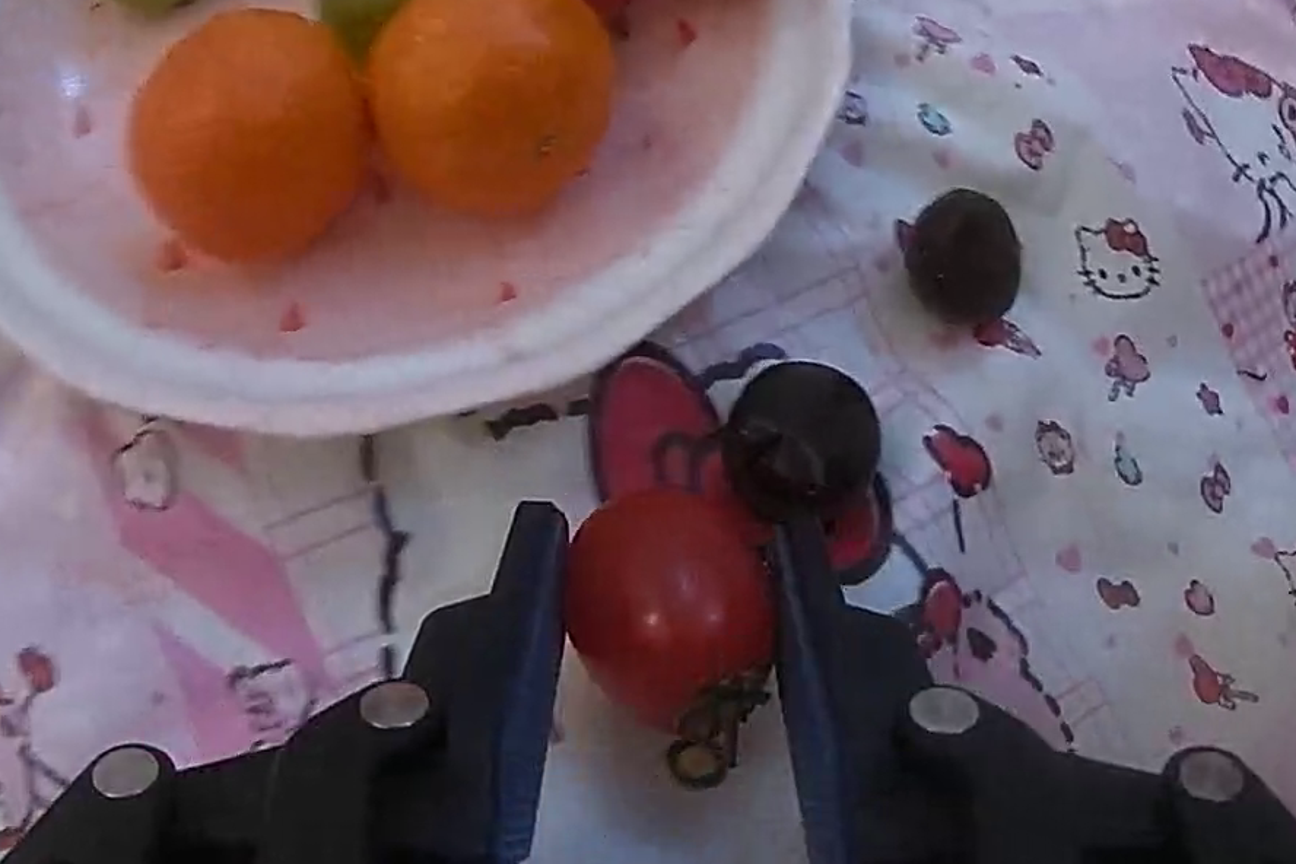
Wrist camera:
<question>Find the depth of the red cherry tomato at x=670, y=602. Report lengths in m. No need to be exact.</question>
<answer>0.11 m</answer>
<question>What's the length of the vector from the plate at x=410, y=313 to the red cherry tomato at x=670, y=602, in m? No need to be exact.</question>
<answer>0.07 m</answer>
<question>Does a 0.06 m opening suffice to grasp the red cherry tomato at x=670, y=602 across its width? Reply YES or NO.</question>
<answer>YES</answer>
